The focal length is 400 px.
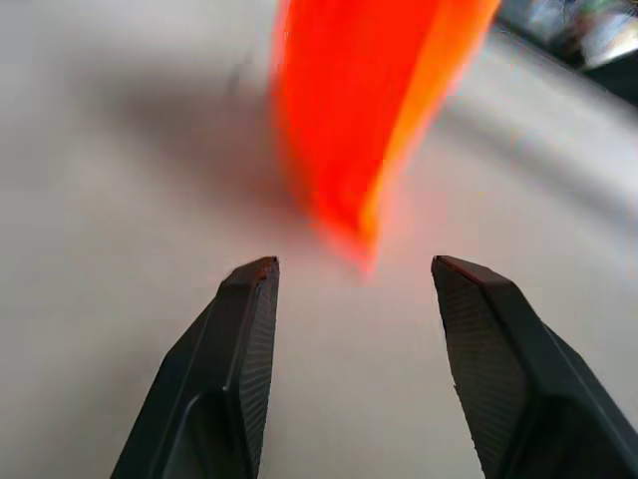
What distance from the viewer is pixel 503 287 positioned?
7.3 cm

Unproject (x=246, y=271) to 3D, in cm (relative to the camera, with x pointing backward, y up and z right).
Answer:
(-8.3, -0.7, -1.5)

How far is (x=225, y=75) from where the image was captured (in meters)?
0.241

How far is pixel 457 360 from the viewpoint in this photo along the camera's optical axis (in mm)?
85

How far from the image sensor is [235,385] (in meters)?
0.060

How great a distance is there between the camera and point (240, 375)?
0.061 meters

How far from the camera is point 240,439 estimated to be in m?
0.063

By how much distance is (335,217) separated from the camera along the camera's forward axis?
0.175m

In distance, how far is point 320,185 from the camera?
0.547ft

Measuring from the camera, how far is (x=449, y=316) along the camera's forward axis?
9.0 cm
